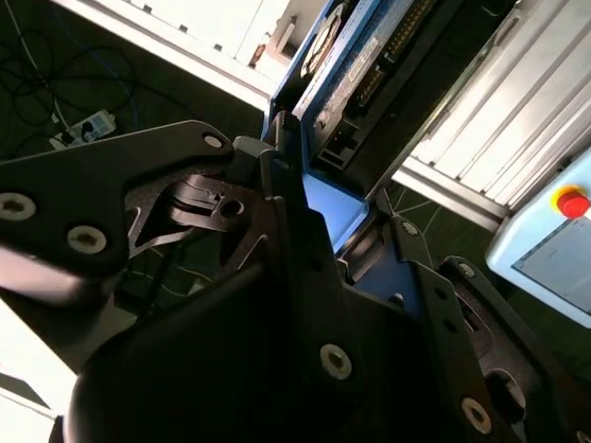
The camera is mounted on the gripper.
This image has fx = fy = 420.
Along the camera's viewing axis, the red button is 45.7 centimetres out.
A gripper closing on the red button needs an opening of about 3.0 centimetres.
